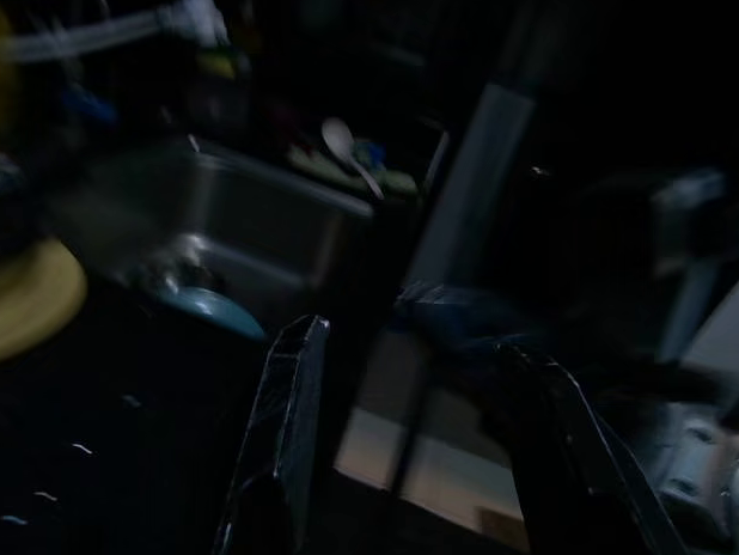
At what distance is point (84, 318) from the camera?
404mm

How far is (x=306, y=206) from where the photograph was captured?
0.909 metres

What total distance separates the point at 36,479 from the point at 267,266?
2.240 feet

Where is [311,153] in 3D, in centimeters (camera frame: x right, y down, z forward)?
(-12.7, -27.0, 105.3)

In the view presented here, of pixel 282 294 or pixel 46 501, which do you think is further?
pixel 282 294

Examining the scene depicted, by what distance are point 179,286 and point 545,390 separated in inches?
30.34

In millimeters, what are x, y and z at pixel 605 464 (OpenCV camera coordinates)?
(34, 27, 71)

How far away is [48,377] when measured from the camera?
34.0 cm

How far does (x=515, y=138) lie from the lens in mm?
1028

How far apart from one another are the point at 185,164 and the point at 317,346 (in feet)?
2.803

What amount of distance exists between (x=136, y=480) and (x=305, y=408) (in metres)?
0.273

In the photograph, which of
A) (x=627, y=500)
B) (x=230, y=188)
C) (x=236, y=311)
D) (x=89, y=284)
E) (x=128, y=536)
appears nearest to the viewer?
(x=627, y=500)

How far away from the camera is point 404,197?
100.5 centimetres

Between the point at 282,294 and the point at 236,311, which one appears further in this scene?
the point at 282,294

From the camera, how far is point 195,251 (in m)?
0.931

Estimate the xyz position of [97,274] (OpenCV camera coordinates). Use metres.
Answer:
(-0.260, -0.003, 0.463)

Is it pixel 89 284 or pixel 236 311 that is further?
pixel 236 311

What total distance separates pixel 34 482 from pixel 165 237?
0.648 metres

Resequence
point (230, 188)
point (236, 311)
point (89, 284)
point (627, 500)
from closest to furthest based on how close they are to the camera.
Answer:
point (627, 500)
point (89, 284)
point (236, 311)
point (230, 188)

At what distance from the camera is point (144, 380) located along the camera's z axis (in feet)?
1.196

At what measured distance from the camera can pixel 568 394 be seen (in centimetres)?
8.5

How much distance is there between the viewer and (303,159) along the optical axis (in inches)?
39.49

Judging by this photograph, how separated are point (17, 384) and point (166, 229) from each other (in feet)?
1.894
